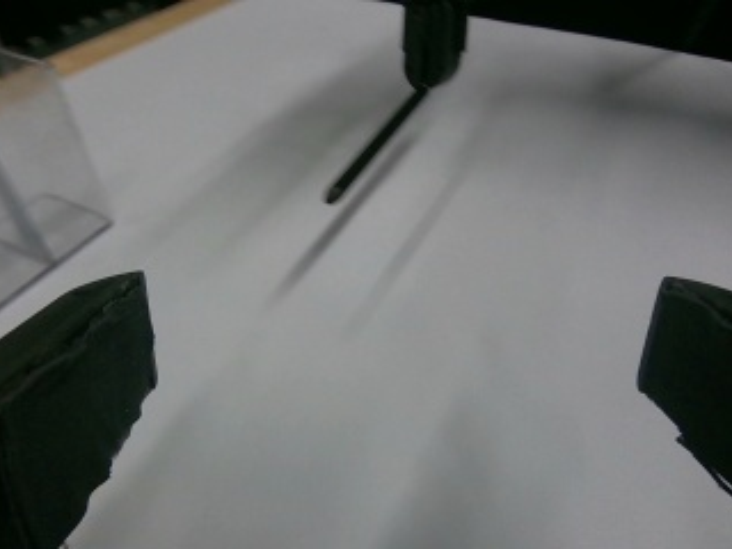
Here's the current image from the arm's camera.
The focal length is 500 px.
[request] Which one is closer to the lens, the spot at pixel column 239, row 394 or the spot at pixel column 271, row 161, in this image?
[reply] The spot at pixel column 239, row 394
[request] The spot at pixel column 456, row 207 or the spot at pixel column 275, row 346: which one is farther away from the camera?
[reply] The spot at pixel column 456, row 207
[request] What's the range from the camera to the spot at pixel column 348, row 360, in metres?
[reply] 0.210 m
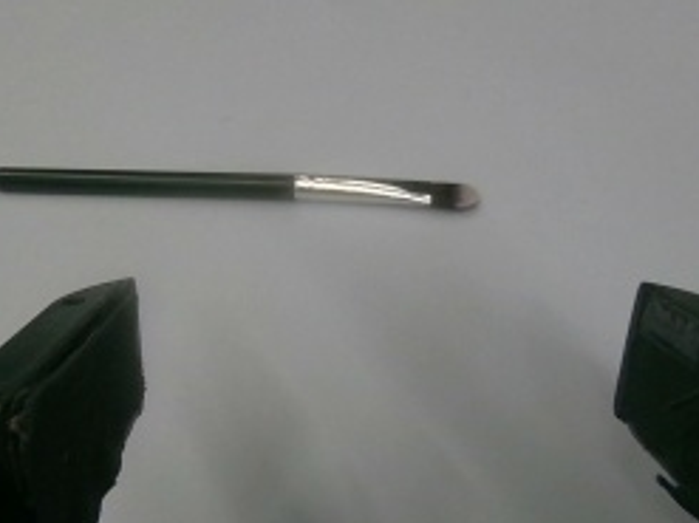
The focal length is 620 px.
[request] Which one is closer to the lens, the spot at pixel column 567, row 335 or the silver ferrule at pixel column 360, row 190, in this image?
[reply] The spot at pixel column 567, row 335
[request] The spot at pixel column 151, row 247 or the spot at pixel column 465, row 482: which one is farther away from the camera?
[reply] The spot at pixel column 151, row 247
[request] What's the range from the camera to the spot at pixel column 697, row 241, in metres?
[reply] 0.175 m
